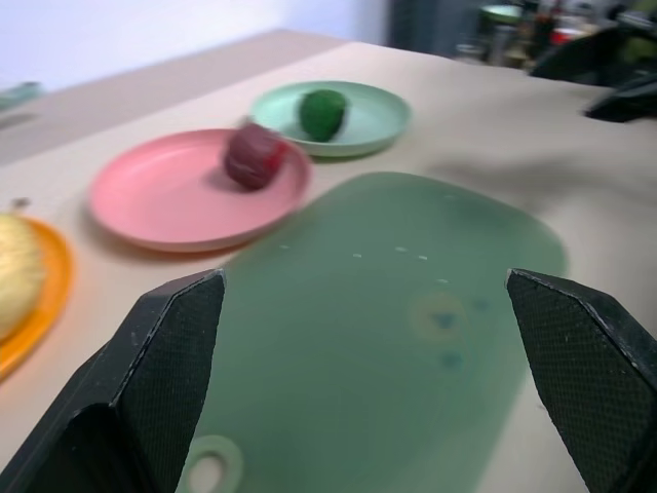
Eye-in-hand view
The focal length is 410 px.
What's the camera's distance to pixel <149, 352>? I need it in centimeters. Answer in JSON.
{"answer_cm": 6.4}
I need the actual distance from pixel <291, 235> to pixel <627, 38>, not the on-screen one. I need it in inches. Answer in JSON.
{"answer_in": 11.6}
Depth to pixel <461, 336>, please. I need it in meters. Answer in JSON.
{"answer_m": 0.252}
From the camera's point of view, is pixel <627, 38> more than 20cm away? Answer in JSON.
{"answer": true}
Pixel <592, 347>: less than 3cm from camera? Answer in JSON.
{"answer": false}
